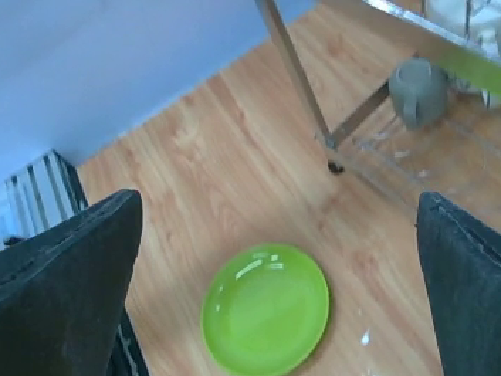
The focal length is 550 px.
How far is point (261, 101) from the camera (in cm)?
81.7
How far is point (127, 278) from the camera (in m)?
0.137
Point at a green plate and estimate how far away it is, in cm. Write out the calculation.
Pixel: (266, 312)
Endpoints: (216, 361), (314, 262)
Apparent size = √((314 − 216)² + (361 − 262)²) = 139 px
Physical size ≈ 15.0 cm
Depth = focal length × physical size / apparent size = 550 × 15.0 / 139 = 59.4 cm
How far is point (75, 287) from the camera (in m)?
0.106
